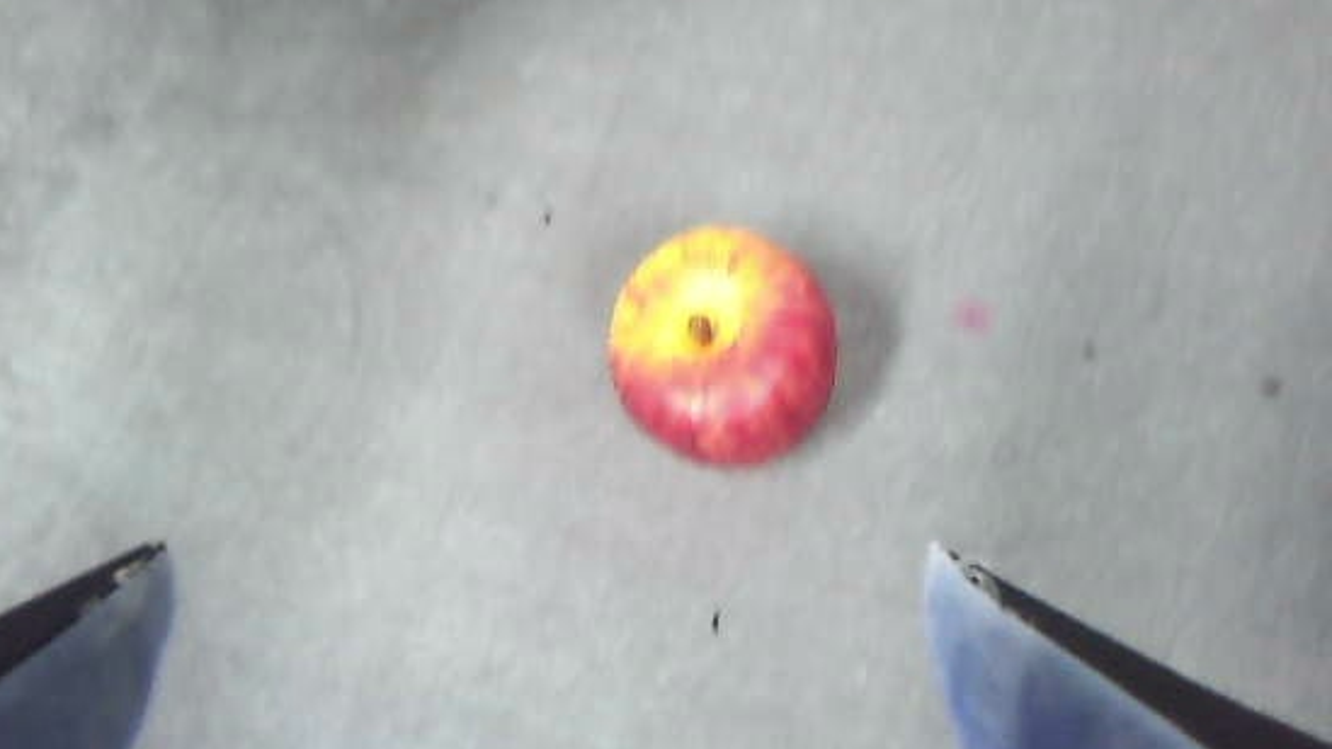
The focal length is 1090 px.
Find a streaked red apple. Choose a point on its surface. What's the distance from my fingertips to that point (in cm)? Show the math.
Where the fingertips would meet: at (574, 573), depth: about 13.4 cm
Streaked red apple: at (726, 345), depth: about 32.6 cm
Ahead = object depth - fingertip depth = 32.6 - 13.4 = 19.2 cm
Right of the fingertips: about 4.5 cm
Down from the fingertips: about -3.1 cm
Total distance = sqrt(ahead^2 + right^2 + down^2) = sqrt(19.2^2 + 4.5^2 + (-3.1)^2) = 20.0 cm
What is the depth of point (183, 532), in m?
0.408
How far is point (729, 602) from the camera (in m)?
0.355
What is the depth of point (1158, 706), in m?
0.096
